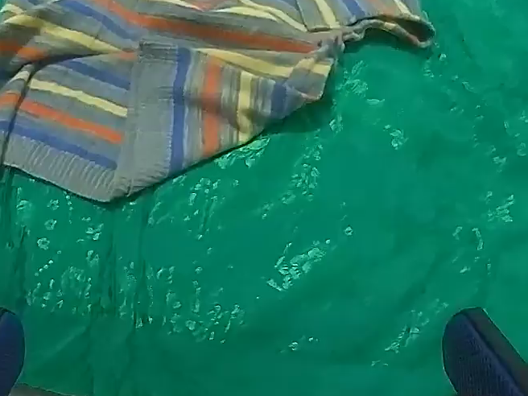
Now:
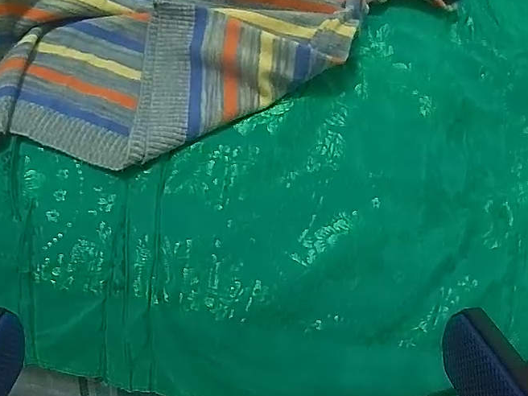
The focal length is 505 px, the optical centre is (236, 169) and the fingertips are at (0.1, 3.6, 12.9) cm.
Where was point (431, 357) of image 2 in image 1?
[403, 376]
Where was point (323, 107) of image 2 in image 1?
[300, 142]
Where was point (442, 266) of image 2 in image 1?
[412, 290]
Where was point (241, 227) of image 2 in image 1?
[220, 255]
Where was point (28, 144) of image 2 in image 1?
[21, 176]
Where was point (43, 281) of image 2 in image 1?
[34, 305]
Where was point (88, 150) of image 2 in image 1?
[76, 182]
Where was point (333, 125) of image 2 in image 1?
[308, 158]
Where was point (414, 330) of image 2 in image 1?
[386, 350]
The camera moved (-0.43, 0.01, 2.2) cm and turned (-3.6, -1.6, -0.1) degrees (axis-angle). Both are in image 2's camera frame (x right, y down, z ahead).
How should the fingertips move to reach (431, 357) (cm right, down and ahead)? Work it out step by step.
Match in image 1: (403, 376)
Lens distortion: too large to triangulate
Depth ≈ 30.2 cm
Right of the camera ≈ 13.1 cm
Down from the camera ≈ 12.6 cm
From the fingertips = (right, down, depth) - fingertips = (13.1, 12.6, 30.2) - (0.1, 3.6, 12.9) = (13.0, 9.0, 17.3) cm
Between the fingers? no
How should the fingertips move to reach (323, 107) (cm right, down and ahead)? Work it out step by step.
Match in image 1: (300, 142)
Lens distortion: small
Corrected for the turn = (300, 142) rotated by (3.6, 1.6, 0.1) degrees = (315, 110)
Disparity in x = 315 - 323 = -8 px, too small to triangulate
Depth ≈ 36.3 cm
Right of the camera ≈ 6.4 cm
Down from the camera ≈ -4.5 cm
From the fingertips = (right, down, depth) - fingertips = (6.4, -4.5, 36.3) - (0.1, 3.6, 12.9) = (6.3, -8.1, 23.4) cm
Between the fingers? no
